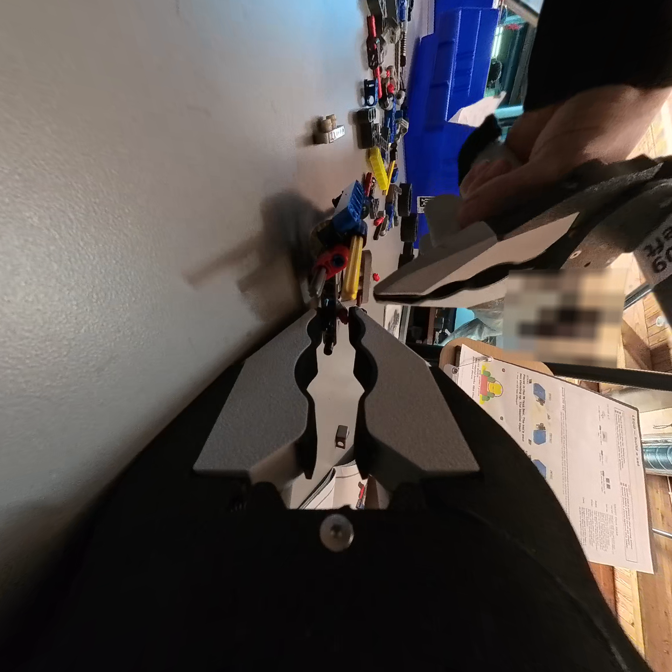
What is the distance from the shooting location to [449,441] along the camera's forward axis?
0.070 meters

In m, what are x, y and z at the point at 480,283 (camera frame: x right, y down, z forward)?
(0.086, -0.032, 0.169)

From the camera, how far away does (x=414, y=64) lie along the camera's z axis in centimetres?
39.3

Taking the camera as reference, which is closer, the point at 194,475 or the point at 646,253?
the point at 194,475

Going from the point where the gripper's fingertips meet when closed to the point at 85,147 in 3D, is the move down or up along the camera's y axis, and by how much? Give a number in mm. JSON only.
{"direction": "up", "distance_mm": 20}

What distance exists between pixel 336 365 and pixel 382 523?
158 millimetres

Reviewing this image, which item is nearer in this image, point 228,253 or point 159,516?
point 159,516

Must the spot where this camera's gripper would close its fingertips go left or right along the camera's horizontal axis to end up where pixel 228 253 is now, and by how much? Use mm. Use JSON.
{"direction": "left", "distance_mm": 34}

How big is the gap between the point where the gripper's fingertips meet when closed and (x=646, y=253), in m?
0.188

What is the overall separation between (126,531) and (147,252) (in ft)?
0.188

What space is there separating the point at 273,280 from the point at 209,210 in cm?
3.9

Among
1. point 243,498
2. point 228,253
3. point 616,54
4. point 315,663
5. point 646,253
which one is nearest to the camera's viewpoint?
point 315,663

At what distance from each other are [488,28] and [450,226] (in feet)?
1.564

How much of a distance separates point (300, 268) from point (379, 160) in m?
0.158

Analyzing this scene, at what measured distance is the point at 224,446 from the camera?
0.224 ft

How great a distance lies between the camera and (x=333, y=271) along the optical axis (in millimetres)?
116

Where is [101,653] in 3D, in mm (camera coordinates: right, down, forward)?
(-31, 42, 38)

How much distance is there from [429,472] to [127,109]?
0.100m

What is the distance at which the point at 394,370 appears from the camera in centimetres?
9.2

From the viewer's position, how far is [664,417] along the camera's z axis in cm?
260.4

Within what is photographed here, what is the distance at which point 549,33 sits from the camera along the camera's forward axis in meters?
0.157

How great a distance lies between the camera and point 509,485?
0.199ft

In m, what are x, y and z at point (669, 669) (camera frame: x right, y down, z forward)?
(3.162, 3.156, 2.672)

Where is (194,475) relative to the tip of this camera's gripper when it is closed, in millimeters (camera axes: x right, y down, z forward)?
(-31, 45, -90)

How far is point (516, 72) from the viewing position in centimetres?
484.9

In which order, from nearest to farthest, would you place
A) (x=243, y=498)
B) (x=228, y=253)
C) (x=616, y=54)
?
(x=243, y=498) < (x=228, y=253) < (x=616, y=54)

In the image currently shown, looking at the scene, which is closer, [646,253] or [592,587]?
[592,587]
